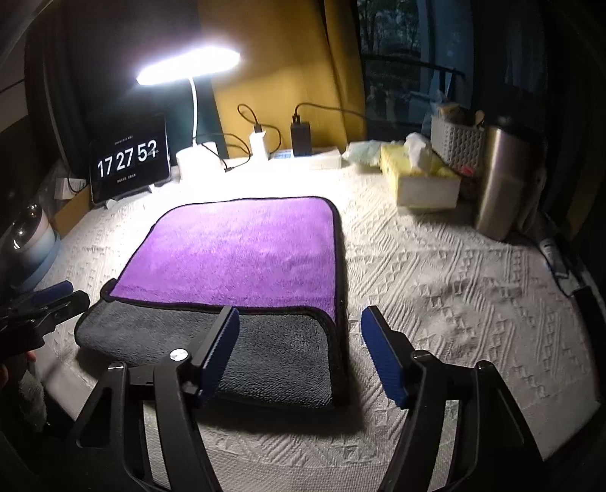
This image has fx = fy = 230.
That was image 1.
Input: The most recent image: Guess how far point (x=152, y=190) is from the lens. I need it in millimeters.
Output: 461mm
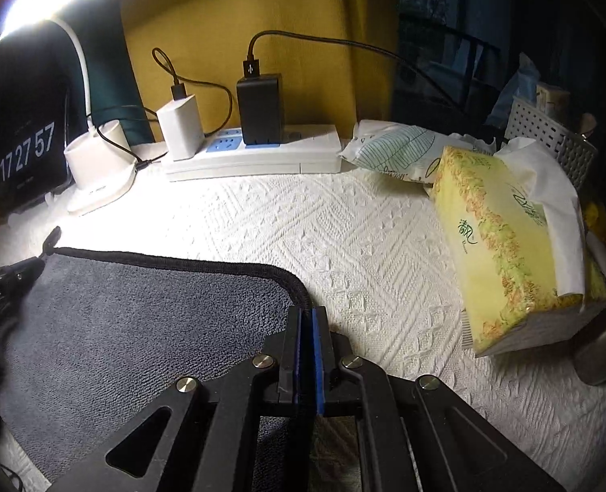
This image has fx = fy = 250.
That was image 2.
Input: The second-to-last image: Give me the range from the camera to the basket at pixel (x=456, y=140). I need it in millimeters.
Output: 338mm
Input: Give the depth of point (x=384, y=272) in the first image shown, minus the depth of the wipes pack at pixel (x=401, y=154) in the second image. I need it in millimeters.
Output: 62mm
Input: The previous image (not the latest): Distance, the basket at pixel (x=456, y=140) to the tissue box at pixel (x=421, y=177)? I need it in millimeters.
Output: 203mm
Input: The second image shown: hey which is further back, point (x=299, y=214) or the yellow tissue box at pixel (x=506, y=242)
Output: point (x=299, y=214)
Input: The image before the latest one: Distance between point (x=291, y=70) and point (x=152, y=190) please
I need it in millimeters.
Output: 405mm
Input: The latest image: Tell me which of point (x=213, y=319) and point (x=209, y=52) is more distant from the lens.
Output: point (x=209, y=52)
